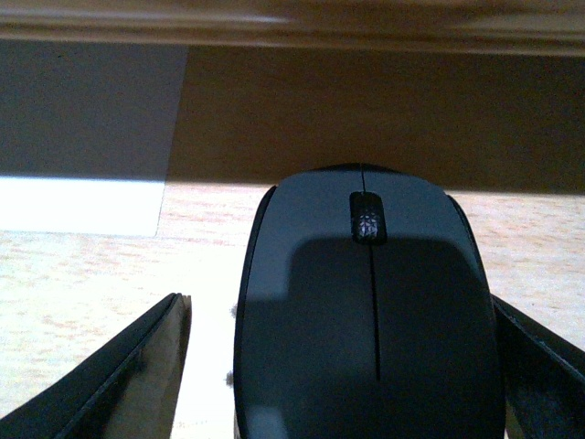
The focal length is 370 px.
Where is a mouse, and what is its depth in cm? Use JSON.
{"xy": [370, 347], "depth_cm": 7.4}
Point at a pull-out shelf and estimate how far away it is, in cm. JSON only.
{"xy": [83, 275], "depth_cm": 10.7}
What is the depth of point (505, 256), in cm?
10.7
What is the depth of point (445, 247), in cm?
8.6
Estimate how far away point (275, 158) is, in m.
0.12
